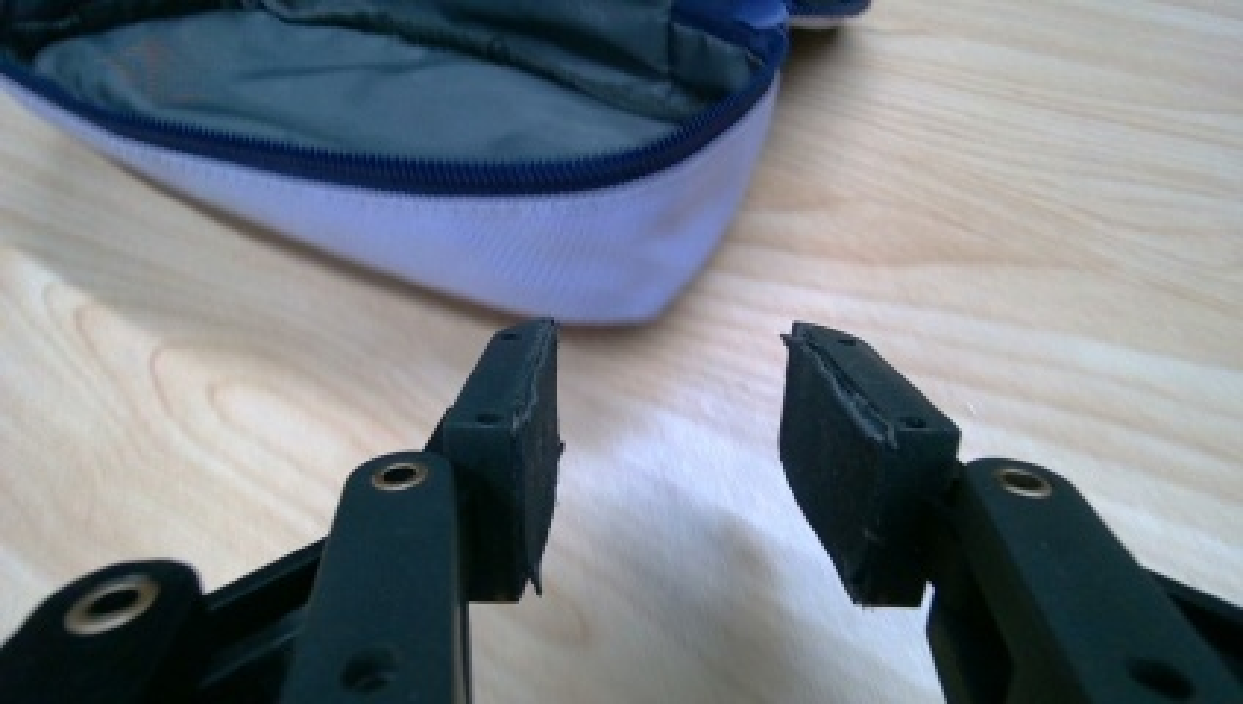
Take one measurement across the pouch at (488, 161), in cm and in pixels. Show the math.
Real size ≈ 15.0 cm
Edges: (115, 161), (754, 161)
Size in the image = 754 - 115 = 639 px
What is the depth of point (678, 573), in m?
0.120
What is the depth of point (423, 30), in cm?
21.7
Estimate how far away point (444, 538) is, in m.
0.060
